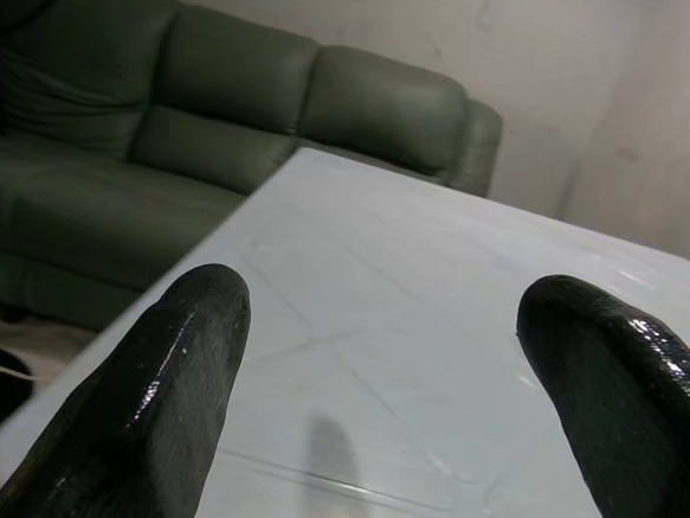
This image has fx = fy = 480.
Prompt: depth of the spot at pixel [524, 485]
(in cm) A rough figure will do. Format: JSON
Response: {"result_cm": 22}

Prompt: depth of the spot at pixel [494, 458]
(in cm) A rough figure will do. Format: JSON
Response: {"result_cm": 23}

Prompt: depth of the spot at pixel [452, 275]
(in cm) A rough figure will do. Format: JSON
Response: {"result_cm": 46}

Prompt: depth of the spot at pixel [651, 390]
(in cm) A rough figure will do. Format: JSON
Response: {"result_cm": 7}

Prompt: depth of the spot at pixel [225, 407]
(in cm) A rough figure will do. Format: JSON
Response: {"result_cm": 9}

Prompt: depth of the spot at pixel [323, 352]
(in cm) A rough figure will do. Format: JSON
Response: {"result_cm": 27}

